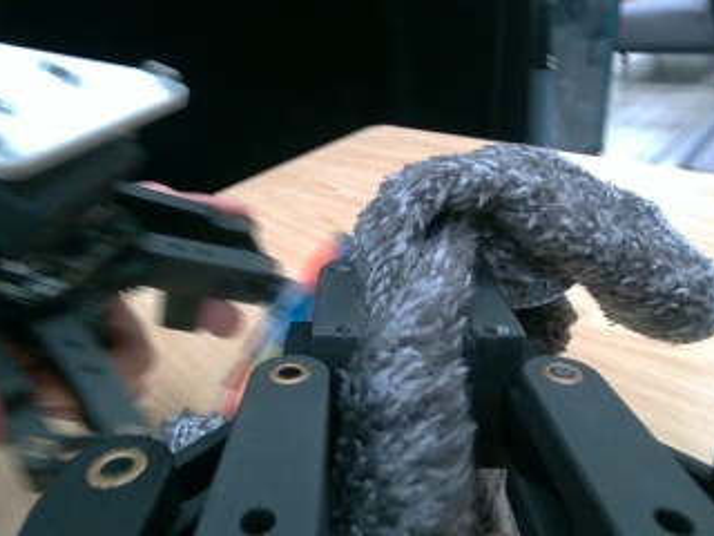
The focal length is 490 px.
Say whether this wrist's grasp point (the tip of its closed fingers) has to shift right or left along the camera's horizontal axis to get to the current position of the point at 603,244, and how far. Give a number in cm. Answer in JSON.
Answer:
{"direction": "right", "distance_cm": 3.5}

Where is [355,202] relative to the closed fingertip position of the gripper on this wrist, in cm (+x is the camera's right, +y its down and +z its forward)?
(-1.0, -7.5, 37.9)

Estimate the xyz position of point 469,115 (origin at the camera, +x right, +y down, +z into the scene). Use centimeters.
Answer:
(33.1, -44.9, 142.0)

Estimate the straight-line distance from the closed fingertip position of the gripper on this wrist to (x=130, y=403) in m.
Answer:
0.08

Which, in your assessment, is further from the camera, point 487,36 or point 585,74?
point 585,74

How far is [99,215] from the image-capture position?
0.529 ft

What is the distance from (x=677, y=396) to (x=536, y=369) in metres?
0.22

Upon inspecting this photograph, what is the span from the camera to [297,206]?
0.50 meters

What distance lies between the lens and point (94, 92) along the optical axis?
0.412ft

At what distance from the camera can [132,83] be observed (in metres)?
0.13

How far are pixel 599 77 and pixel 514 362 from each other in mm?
2014

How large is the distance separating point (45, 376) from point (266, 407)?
0.12 meters

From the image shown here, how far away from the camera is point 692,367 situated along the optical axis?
254 mm

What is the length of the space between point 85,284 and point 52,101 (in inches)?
2.30

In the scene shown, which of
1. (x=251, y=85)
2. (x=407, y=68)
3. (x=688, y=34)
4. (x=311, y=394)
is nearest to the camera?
(x=311, y=394)

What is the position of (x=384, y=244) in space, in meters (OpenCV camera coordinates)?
(0.005, -0.004, 0.079)

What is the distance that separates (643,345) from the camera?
0.891ft

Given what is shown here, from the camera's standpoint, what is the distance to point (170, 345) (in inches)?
13.26

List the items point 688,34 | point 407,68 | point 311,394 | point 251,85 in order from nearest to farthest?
point 311,394 < point 251,85 < point 407,68 < point 688,34

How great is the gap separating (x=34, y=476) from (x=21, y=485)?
174mm

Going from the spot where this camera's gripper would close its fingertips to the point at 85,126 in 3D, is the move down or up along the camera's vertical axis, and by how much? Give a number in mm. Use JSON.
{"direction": "up", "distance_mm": 43}

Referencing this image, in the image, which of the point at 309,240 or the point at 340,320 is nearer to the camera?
the point at 340,320

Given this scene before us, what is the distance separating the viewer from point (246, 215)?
20.3 centimetres

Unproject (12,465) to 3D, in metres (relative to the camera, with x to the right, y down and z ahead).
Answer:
(-0.190, 0.109, 0.264)

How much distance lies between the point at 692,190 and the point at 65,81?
0.46 m

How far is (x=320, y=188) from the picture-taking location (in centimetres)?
53.6

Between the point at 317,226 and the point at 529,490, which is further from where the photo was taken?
the point at 317,226
